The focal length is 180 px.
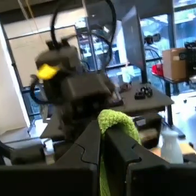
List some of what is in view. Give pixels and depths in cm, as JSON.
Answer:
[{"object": "green tuft", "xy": [118, 121], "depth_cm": 9.8}]

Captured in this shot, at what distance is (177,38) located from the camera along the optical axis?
3596mm

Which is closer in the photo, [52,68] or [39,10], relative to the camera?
[52,68]

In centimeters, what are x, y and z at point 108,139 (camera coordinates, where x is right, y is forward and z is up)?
(0.5, 8.5, -2.0)

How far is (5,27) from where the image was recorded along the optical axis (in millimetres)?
3180

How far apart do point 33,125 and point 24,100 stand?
575mm

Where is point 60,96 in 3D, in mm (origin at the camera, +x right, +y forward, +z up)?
(-52, 242, 2)

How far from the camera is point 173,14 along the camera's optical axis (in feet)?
11.346

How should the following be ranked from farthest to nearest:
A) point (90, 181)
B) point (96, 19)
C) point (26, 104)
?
1. point (26, 104)
2. point (96, 19)
3. point (90, 181)

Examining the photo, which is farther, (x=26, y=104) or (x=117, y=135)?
(x=26, y=104)

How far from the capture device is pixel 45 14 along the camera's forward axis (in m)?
3.212

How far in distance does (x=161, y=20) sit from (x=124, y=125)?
3.882m

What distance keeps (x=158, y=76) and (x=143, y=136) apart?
2.632m

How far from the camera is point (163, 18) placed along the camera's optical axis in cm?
346.6

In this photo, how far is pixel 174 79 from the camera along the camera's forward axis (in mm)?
2266

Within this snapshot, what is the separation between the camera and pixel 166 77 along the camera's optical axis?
239.3cm

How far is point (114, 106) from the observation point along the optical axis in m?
1.059

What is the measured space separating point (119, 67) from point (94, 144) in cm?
342.0
